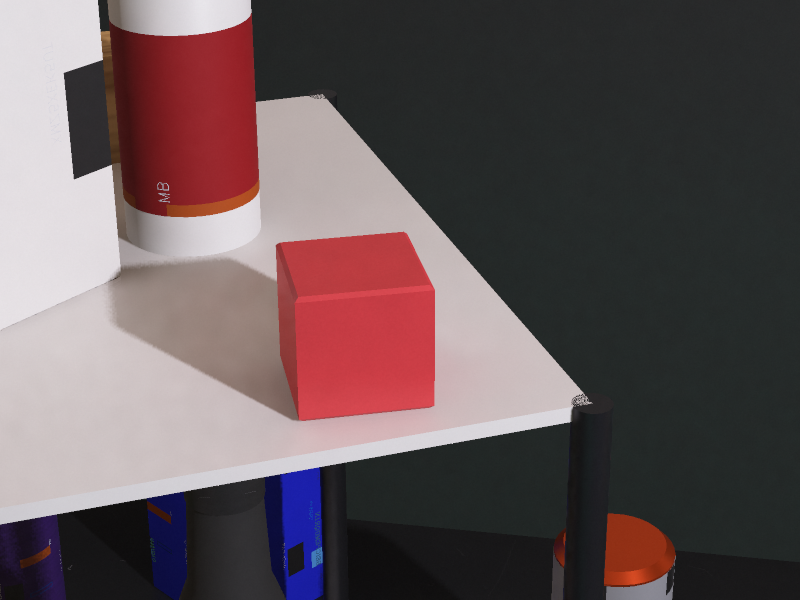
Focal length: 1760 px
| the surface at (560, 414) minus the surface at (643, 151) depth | -0.719 metres |
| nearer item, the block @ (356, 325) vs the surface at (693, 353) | the block @ (356, 325) |
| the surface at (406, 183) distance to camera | 1.277 metres |
